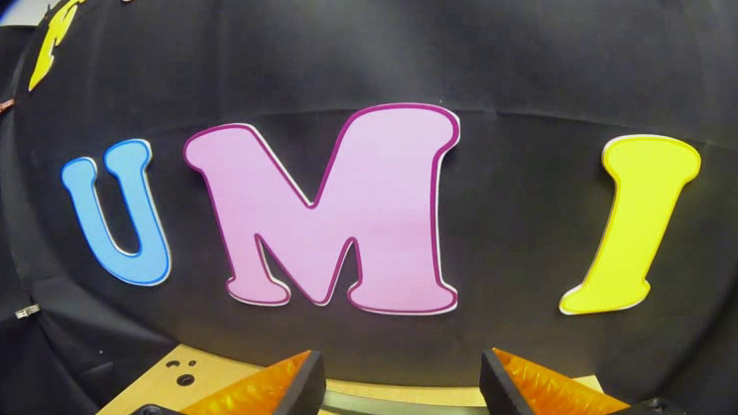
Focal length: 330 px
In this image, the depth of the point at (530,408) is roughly eight centimetres.
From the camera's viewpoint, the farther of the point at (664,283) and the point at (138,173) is the point at (138,173).
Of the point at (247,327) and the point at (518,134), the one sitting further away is the point at (247,327).
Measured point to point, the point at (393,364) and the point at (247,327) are twenty-seven centimetres apart.
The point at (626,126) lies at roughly twenty-six centimetres from the camera.
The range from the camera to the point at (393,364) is forty-eight centimetres.
